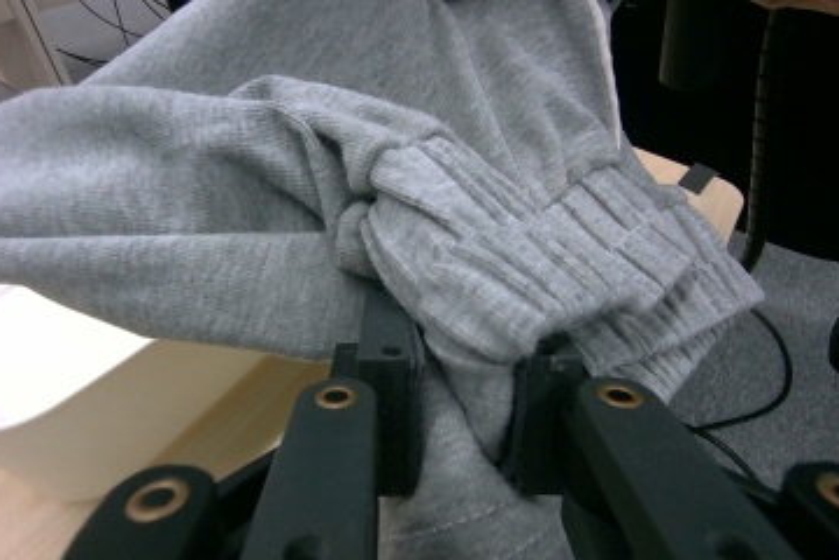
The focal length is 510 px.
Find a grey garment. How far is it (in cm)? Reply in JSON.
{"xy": [201, 213], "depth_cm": 11.2}
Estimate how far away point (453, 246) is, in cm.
9.0
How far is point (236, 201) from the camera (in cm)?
11.5
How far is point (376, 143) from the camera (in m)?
0.098
